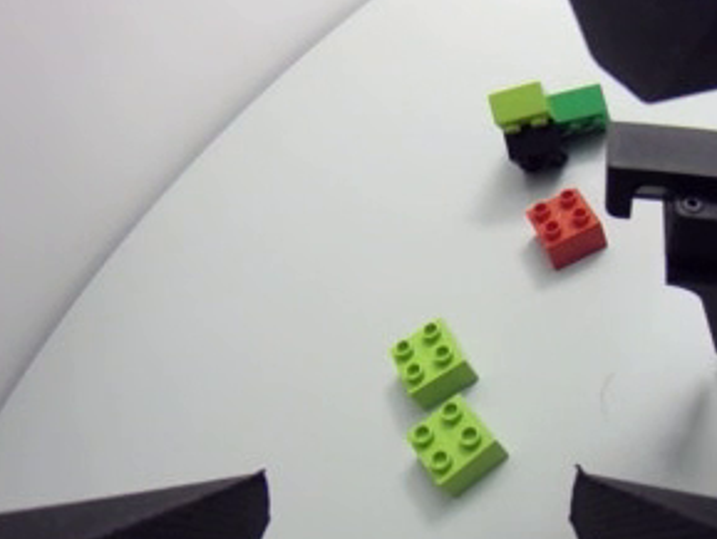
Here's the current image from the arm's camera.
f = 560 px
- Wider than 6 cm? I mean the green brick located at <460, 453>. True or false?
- false
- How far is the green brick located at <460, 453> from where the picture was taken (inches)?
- 9.2 in
